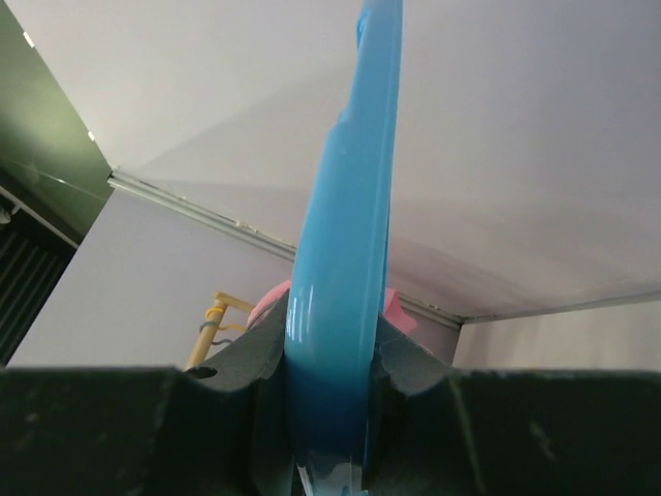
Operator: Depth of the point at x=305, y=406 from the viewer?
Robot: Its depth is about 8.7 cm.
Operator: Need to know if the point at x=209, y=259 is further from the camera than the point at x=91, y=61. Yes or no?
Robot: Yes
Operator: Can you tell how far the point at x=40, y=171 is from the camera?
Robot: Looks like 225.4 cm.
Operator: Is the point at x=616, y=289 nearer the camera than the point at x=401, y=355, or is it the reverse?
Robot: The point at x=401, y=355 is nearer the lens.
